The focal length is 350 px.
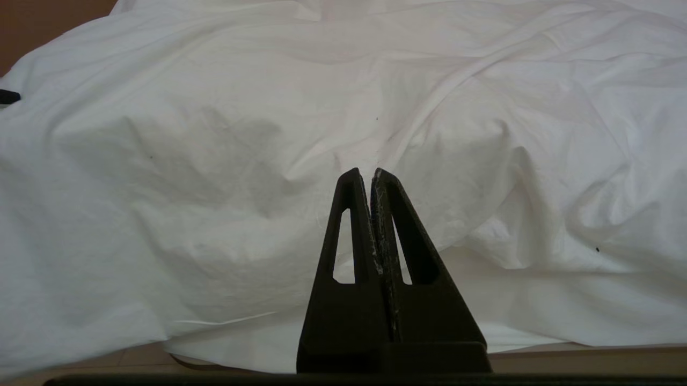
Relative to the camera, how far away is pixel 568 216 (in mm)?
291

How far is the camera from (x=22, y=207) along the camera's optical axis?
1.009 ft

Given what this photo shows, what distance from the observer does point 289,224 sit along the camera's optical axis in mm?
313

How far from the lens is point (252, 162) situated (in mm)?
314

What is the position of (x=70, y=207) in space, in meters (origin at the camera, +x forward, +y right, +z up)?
(0.317, -0.256, -0.012)

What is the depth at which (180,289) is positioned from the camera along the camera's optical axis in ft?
1.135

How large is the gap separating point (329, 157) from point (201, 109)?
128mm

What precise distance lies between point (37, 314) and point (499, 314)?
18.51 inches

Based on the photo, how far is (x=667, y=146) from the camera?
29.4 centimetres

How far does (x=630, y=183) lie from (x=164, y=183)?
16.14 inches

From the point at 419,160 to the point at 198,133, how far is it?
0.200 meters

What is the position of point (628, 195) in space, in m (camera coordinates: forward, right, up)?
(0.285, 0.237, 0.000)

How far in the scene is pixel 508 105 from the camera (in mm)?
286

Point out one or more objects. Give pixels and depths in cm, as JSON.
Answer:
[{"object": "duvet", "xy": [214, 161], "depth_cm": 31.6}]

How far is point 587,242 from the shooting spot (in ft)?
1.008
